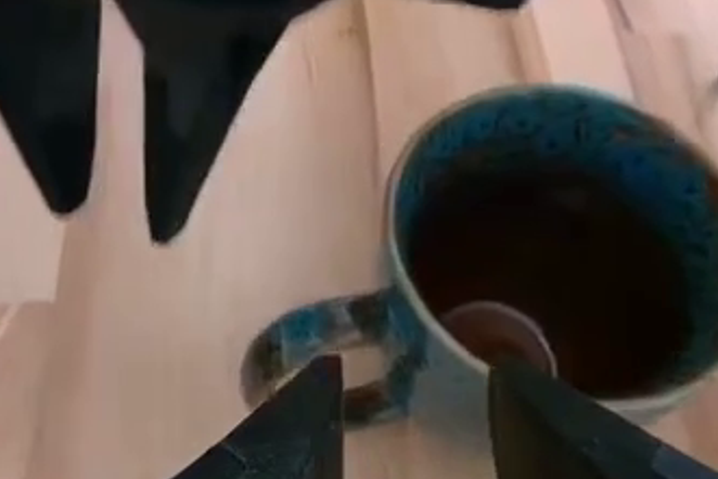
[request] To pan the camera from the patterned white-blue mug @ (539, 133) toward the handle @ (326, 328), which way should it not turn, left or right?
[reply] Right.
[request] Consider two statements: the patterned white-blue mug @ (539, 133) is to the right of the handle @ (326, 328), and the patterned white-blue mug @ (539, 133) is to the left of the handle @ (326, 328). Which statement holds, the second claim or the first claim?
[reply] The first claim.
